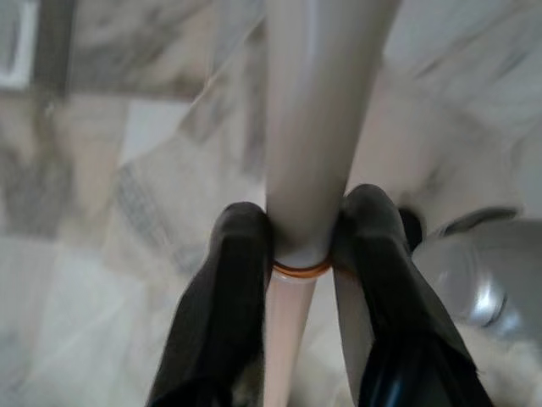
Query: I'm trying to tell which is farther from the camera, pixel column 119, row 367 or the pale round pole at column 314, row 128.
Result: Pixel column 119, row 367.
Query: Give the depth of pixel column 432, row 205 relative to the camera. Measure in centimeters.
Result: 63.4 centimeters.
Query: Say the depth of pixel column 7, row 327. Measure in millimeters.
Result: 831 millimeters.
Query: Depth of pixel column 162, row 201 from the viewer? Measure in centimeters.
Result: 71.3 centimeters.
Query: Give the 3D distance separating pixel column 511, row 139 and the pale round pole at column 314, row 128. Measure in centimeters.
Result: 69.4 centimeters.
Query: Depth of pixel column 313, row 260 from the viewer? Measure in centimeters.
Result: 10.1 centimeters.
